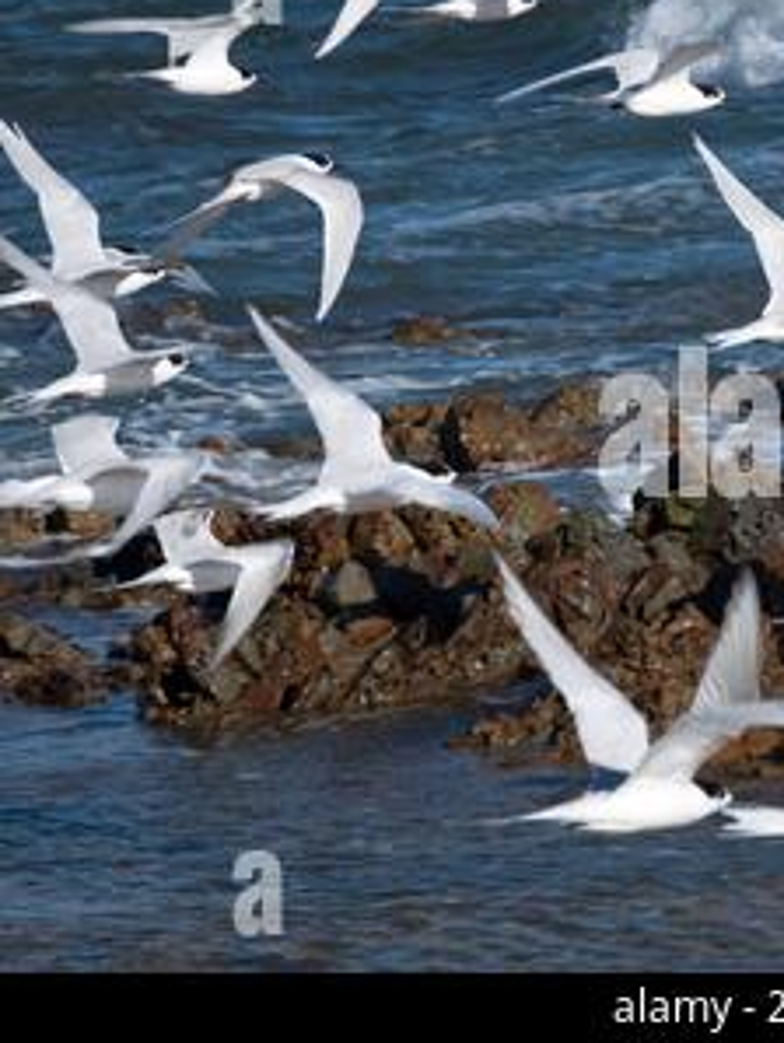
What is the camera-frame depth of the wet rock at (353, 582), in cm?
1468.0
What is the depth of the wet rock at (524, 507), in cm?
1525.0
